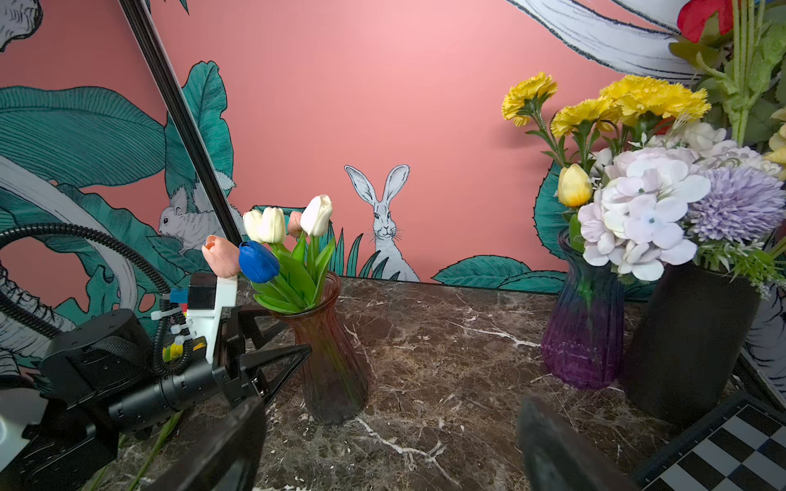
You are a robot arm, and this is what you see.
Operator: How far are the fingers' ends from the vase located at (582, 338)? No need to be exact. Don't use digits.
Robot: Four hundred sixteen millimetres.
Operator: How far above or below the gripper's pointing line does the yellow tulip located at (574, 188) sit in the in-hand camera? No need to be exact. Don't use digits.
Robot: Up nine millimetres.
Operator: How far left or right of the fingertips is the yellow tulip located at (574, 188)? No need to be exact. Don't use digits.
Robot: Right two hundred eight millimetres.
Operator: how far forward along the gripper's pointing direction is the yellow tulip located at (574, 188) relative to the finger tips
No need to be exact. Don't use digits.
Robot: Two hundred forty-nine millimetres.
